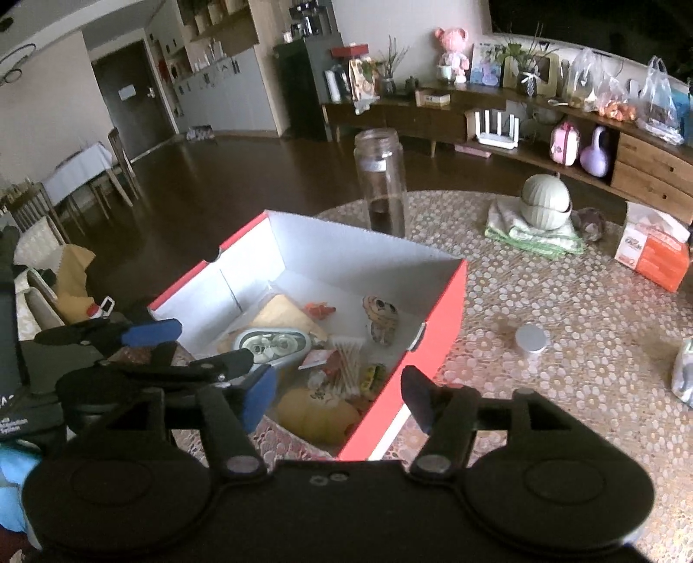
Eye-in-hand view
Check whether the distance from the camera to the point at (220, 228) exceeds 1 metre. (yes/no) yes
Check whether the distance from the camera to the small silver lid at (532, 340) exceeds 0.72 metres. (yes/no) no
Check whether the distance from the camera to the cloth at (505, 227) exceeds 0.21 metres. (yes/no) yes
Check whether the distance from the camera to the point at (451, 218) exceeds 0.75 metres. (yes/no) no
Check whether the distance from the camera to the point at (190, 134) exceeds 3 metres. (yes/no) yes
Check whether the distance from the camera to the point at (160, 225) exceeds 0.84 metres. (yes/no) yes
